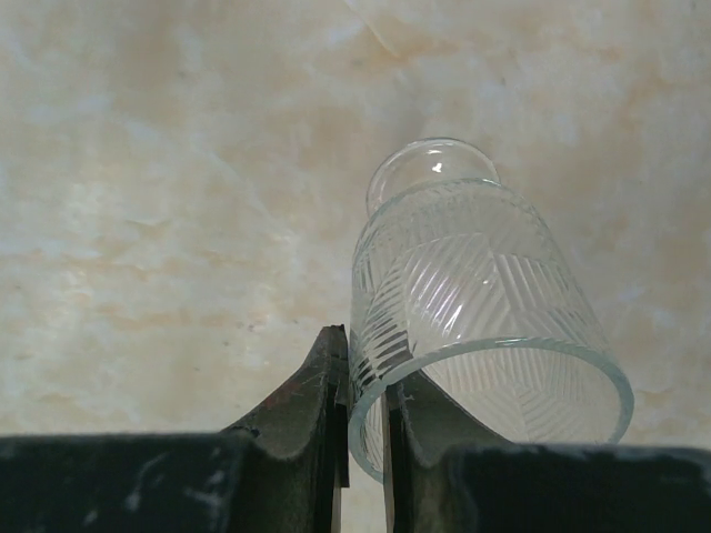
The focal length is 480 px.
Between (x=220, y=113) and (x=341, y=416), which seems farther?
(x=220, y=113)

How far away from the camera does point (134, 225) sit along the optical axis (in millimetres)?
296

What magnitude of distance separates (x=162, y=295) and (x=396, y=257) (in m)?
0.22

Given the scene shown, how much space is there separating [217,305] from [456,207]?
0.682 ft

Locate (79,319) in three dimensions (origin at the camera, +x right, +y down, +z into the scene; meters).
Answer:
(-0.172, 0.033, 0.306)

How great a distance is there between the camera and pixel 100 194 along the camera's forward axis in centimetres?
29.3

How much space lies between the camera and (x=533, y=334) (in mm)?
104

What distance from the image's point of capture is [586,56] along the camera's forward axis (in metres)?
0.28

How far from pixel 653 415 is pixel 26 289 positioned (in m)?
0.42

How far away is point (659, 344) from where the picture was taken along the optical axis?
1.030 ft

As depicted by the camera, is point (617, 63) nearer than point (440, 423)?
No

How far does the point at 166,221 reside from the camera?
29.6 centimetres

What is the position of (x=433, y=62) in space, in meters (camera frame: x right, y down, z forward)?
(0.046, -0.120, 0.281)

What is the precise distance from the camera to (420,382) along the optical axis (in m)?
0.10

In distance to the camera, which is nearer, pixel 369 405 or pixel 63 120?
pixel 369 405

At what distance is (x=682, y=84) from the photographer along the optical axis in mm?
285

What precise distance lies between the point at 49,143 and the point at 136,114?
0.176ft

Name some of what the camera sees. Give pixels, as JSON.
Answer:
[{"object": "wine glass", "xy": [464, 289]}]
